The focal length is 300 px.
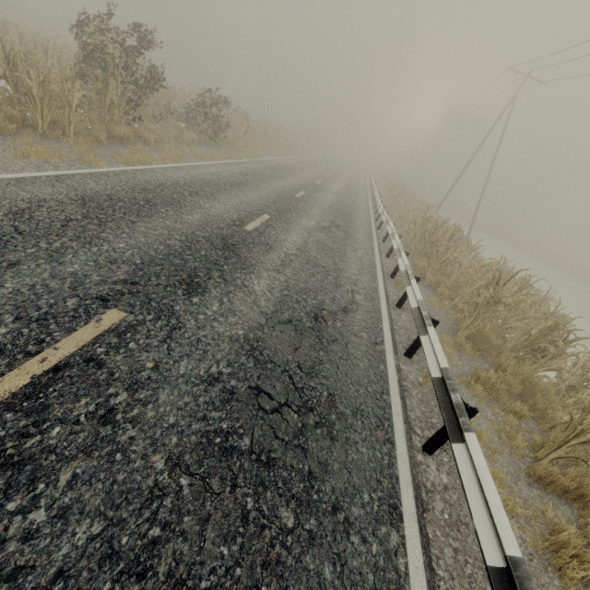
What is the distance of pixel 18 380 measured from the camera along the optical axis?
2359 mm

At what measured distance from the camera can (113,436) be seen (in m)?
2.30

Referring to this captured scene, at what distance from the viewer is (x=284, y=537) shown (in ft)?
7.33

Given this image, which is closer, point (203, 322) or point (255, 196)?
point (203, 322)

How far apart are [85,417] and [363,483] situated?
2.56m

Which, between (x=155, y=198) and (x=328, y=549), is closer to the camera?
(x=328, y=549)

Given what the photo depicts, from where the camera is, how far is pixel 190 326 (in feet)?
11.8

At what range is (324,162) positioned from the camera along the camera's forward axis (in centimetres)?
3228

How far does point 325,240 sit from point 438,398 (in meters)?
6.08

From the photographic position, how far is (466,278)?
973 cm

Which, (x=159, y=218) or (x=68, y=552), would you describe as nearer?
(x=68, y=552)

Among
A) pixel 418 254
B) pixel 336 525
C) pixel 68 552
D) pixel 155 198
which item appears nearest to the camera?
pixel 68 552

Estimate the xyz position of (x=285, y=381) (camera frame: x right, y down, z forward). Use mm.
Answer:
(-116, 1032, 3533)

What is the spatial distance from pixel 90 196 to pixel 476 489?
7.02 m

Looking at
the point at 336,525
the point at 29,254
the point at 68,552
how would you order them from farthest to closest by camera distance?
the point at 29,254 → the point at 336,525 → the point at 68,552

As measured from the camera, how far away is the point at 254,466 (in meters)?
2.57

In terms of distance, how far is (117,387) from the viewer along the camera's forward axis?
2.63 m

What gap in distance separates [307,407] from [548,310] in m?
9.93

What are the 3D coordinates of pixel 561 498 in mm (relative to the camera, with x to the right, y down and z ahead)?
(3700, 2818, 4090)

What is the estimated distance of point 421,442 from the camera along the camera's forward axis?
3881mm

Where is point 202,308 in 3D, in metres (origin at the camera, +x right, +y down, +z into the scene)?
(-1.25, 0.18, 3.98)
